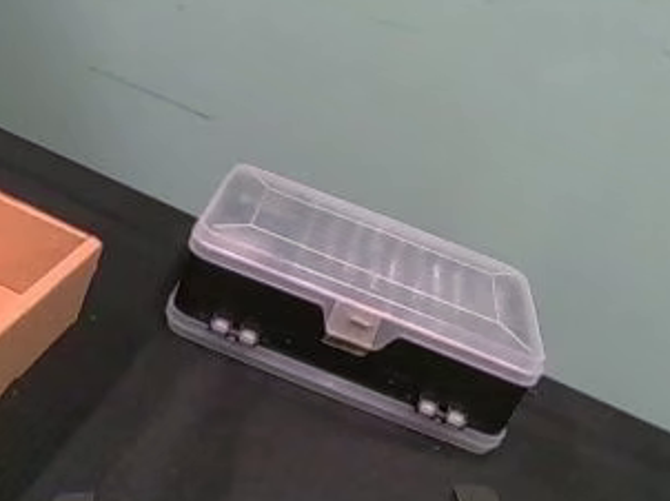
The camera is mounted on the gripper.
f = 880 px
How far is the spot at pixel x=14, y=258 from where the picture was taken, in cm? 34.9 cm
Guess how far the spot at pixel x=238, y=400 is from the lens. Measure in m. 0.357 m
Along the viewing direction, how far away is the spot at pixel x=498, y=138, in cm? 69.6 cm
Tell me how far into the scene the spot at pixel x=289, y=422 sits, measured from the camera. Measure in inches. 14.1 in
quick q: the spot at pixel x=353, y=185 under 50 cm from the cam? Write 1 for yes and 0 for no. 0
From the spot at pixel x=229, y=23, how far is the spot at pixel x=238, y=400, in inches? 16.8 in
